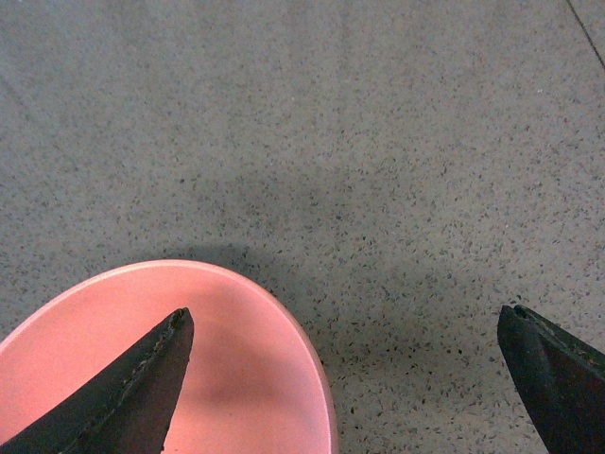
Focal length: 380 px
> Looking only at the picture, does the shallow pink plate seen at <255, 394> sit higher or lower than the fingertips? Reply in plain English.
In the picture, the shallow pink plate seen at <255, 394> appears lower than the fingertips.
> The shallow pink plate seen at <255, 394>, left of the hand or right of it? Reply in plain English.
In the photo, the shallow pink plate seen at <255, 394> is found to the left of the gripper.
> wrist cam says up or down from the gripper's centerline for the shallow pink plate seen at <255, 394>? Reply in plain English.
In this camera frame, the fingers aim at the shallow pink plate seen at <255, 394> once they move down.
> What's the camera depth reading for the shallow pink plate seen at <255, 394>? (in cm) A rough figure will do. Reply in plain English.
The z-distance from the camera to the shallow pink plate seen at <255, 394> is 17 cm.
